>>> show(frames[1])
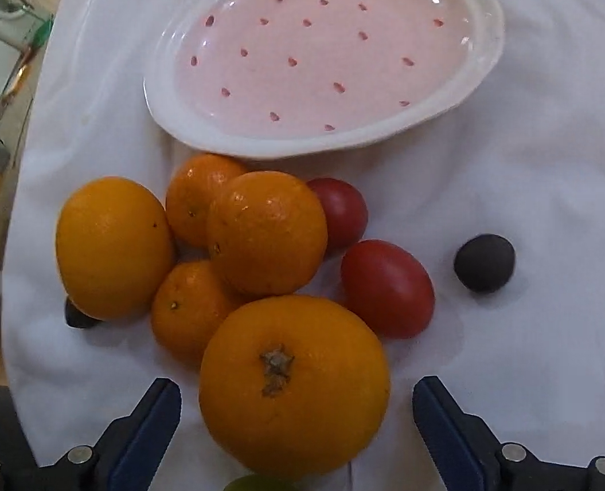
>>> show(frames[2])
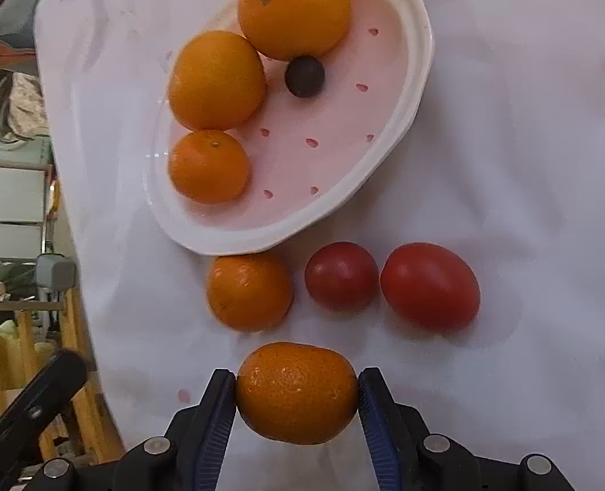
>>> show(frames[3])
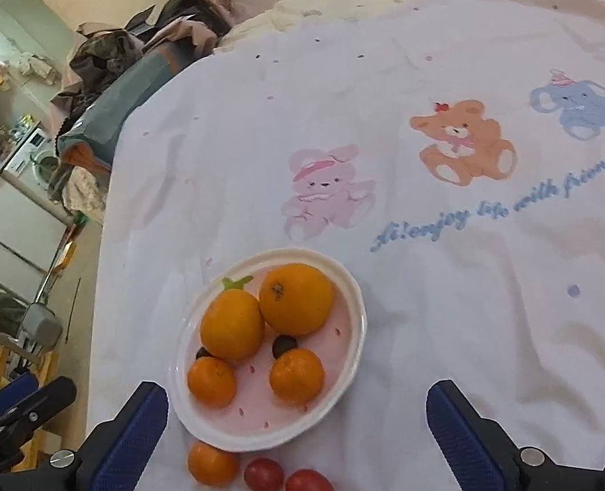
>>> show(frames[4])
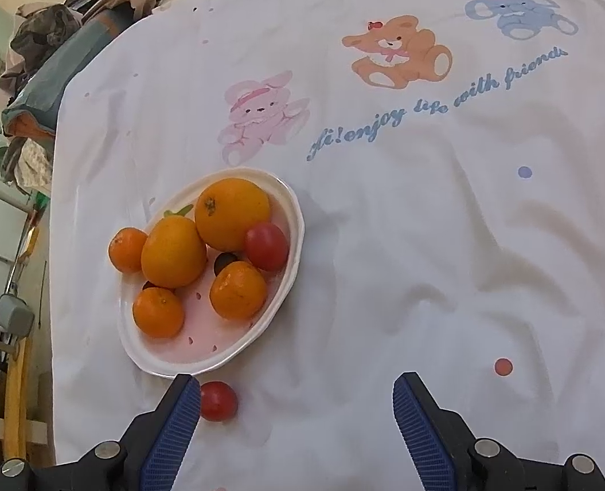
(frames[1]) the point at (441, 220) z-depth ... 13.3 cm
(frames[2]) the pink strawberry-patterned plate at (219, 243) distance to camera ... 17.1 cm
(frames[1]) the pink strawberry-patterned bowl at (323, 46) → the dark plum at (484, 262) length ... 14.7 cm
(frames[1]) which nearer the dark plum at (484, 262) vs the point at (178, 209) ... the dark plum at (484, 262)
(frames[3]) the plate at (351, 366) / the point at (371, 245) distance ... 11.9 cm
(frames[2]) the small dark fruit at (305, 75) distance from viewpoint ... 17.4 cm
